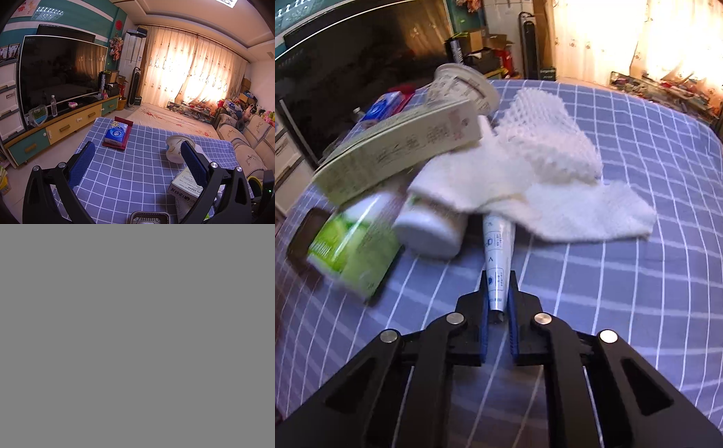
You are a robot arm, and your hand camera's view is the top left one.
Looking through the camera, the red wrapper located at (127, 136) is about 33.8 cm away.
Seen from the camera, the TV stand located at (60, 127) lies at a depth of 97.2 cm.
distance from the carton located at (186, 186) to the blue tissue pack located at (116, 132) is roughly 23.5 cm
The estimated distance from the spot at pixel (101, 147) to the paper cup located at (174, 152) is 20.0 cm.
